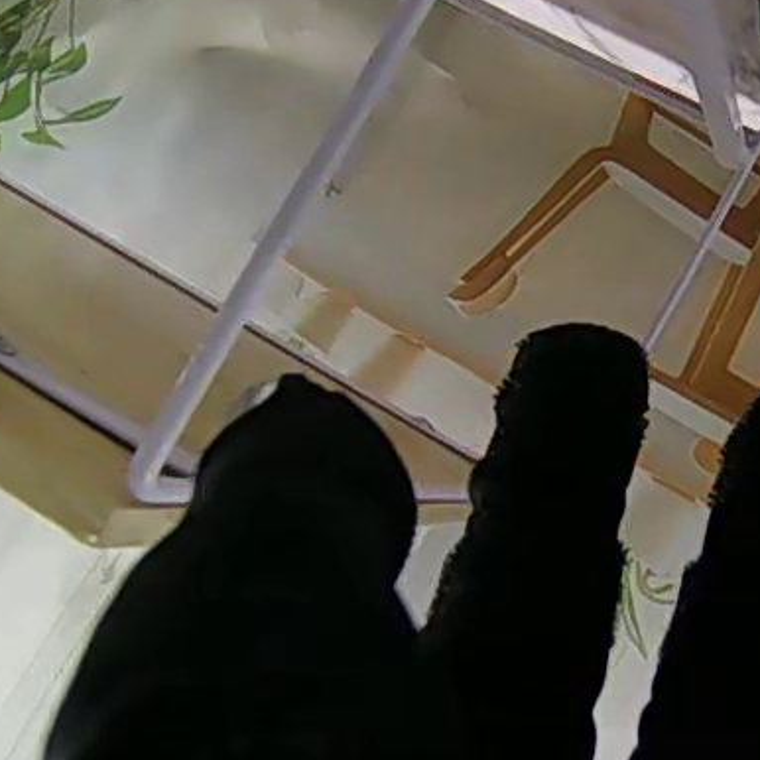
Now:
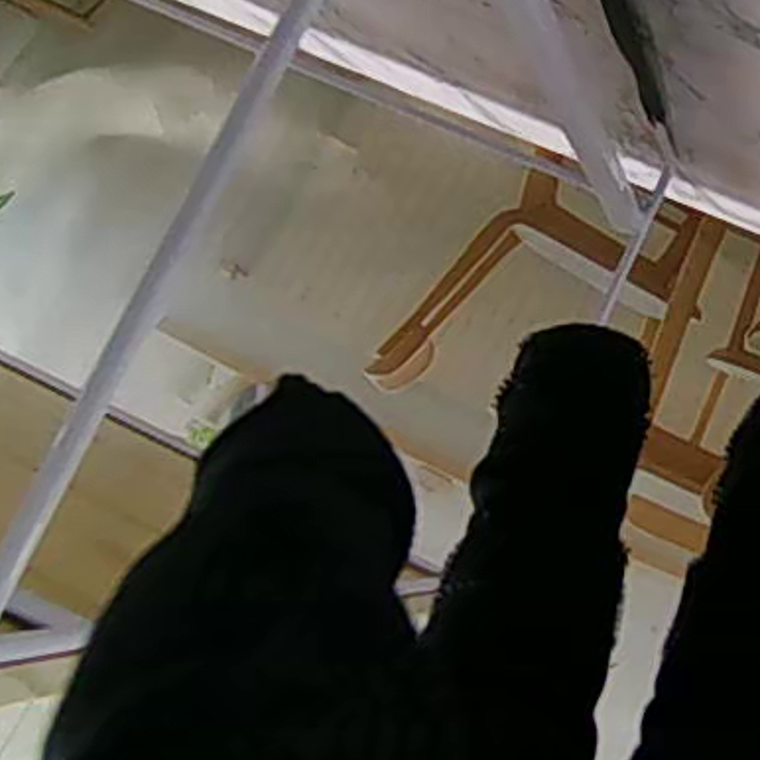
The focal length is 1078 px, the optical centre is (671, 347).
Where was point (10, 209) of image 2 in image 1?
[117, 113]
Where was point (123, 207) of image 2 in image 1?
[222, 119]
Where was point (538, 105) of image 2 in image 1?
[650, 34]
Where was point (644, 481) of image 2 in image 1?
[714, 425]
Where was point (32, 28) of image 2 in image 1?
out of view
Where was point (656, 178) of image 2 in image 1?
out of view
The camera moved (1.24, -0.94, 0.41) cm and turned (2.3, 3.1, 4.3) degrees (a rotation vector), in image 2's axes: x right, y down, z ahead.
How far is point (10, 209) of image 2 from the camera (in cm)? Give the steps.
In image 1: (117, 113)
Lens distortion: small
Corrected for the turn = (117, 113) rotated by (-2.3, -3.1, -4.3) degrees = (31, 197)
Disparity in x = 31 - 10 = 21 px
Pixels from centre = 31 - 671 = -640 px
Depth = (focal length * move right - pixels from centre * move ahead) / disparity = (1078 * 1.24 - (-640) * 0.41) / 21 = (1336.72 - (-262.4)) / 21 = 1599.12 / 21 = 76.1 cm
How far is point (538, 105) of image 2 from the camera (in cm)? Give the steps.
In image 1: (650, 34)
Lens distortion: small
Corrected for the turn = (650, 34) rotated by (-2.3, -3.1, -4.3) degrees = (570, 84)
Disparity in x = 570 - 538 = 32 px
Pixels from centre = 570 - 671 = -101 px
Depth = (focal length * move right - pixels from centre * move ahead) / disparity = (1078 * 1.24 - (-101) * 0.41) / 32 = (1336.72 - (-41.41)) / 32 = 1378.13 / 32 = 43.1 cm
